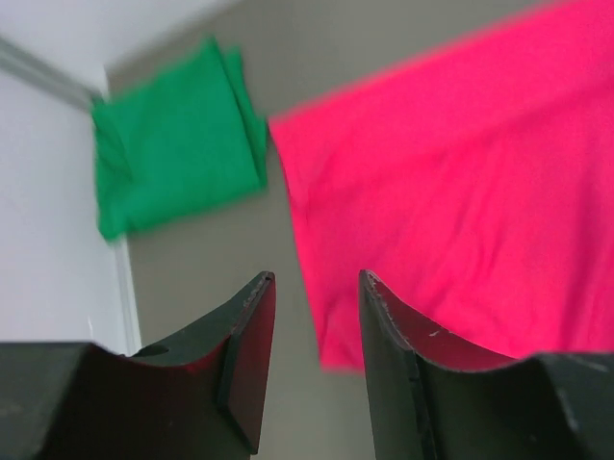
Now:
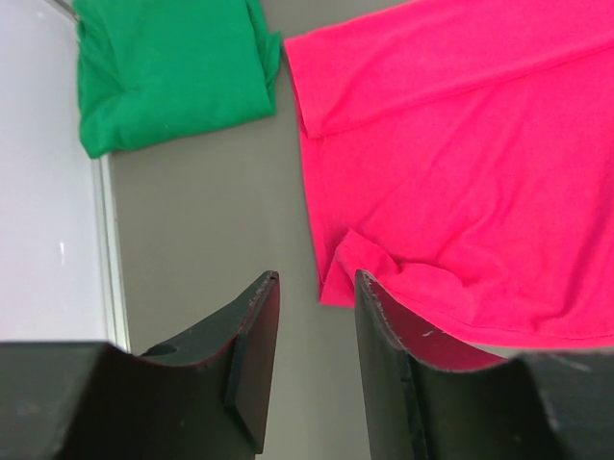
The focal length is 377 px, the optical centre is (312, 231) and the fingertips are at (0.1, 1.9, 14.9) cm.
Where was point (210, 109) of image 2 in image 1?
[207, 189]
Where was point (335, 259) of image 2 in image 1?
[330, 322]
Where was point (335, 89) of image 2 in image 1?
[318, 160]
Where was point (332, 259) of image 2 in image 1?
[328, 321]
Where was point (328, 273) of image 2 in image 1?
[326, 335]
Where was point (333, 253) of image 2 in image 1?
[329, 316]
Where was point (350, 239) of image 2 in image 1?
[343, 303]
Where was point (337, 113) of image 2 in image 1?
[321, 181]
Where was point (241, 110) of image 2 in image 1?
[234, 188]
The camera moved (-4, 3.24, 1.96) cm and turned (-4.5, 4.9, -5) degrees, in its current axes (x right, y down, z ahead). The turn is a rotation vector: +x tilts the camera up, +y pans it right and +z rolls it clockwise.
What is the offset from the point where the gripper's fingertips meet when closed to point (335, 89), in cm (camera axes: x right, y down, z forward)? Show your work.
In image 1: (318, 160)
Lens distortion: small
With the camera's turn undone = (318, 160) rotated by (4.5, -4.9, 5) degrees = (293, 128)
Disparity in x = 293 - 335 = -42 px
Pixels from centre = 293 - 312 = -19 px
Depth = (focal length * move right - pixels from centre * move ahead) / disparity = (377 * (-4) - (-19) * 1.96) / (-42) = (-1508 - (-37.24)) / (-42) = -1470.76 / (-42) = 35.0 cm
Right of the camera = (x - centre x) * depth / focal length = (335 - 312) * 35.0 / 377 = 2.1 cm
Down from the camera = (y - centre y) * depth / focal length = (89 - 231) * 35.0 / 377 = -13.2 cm
From the fingertips = (right, down, depth) - fingertips = (2.1, -13.2, 35.0) - (0.1, 1.9, 14.9) = (2.0, -15.1, 20.1) cm
Between the fingers? no
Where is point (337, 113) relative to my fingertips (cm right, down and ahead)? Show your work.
In image 1: (321, 181)
Lens distortion: small
With the camera's turn undone = (321, 181) rotated by (4.5, -4.9, 5) degrees = (294, 150)
Disparity in x = 294 - 337 = -43 px
Pixels from centre = 294 - 312 = -18 px
Depth = (focal length * move right - pixels from centre * move ahead) / disparity = (377 * (-4) - (-18) * 1.96) / (-43) = (-1508 - (-35.28)) / (-43) = -1472.72 / (-43) = 34.2 cm
Right of the camera = (x - centre x) * depth / focal length = (337 - 312) * 34.2 / 377 = 2.3 cm
Down from the camera = (y - centre y) * depth / focal length = (113 - 231) * 34.2 / 377 = -10.7 cm
From the fingertips = (right, down, depth) - fingertips = (2.3, -10.7, 34.2) - (0.1, 1.9, 14.9) = (2.2, -12.6, 19.3) cm
Between the fingers? no
